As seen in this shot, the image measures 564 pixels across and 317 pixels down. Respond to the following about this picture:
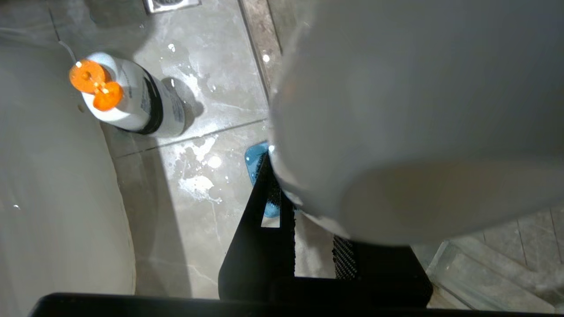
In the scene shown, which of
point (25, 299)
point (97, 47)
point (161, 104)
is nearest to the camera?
point (25, 299)

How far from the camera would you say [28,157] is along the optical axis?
352 mm

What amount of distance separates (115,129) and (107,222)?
174 mm

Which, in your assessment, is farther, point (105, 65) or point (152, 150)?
point (152, 150)

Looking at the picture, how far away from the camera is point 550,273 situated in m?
0.57

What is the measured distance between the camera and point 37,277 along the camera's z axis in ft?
1.01

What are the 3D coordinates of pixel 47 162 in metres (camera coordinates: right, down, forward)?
(-0.321, 0.006, 0.385)

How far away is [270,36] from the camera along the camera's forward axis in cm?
49.9

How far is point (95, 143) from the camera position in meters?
0.51

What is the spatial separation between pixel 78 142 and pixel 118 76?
0.795 ft

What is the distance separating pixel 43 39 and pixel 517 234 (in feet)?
3.27

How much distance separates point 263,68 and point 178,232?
0.35 m

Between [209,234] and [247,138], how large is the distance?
20.1 cm

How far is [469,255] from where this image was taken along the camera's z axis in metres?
0.58

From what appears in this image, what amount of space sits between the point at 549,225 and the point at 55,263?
2.832ft

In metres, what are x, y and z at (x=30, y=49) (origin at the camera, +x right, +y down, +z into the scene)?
(-0.400, -0.171, 0.448)

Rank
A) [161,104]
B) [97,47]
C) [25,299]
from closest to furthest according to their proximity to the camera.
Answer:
[25,299] < [161,104] < [97,47]

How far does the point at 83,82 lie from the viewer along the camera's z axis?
272mm

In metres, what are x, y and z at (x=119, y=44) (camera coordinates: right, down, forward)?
(-0.303, -0.210, 0.525)

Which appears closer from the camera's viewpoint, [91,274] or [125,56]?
[91,274]

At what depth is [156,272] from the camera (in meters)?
0.54

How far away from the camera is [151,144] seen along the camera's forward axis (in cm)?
54.2

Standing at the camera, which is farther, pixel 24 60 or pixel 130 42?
pixel 130 42
